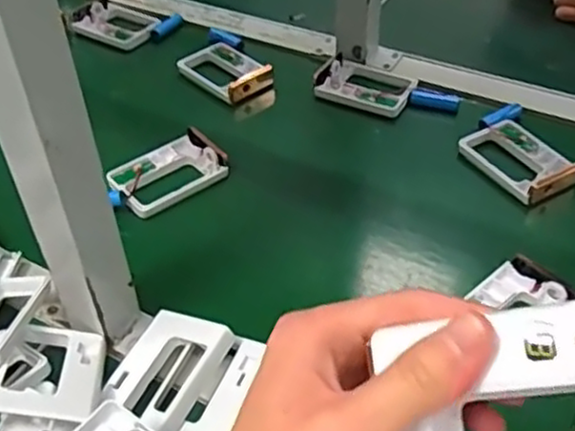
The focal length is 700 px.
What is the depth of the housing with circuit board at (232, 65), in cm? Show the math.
Edge pixels: (188, 55), (263, 90)
True span ≈ 9.3 cm
Apparent span = √((263 − 188)² + (90 − 55)²) = 83 px
Depth = focal length × true span / apparent span = 700 × 9.3 / 83 = 78.4 cm
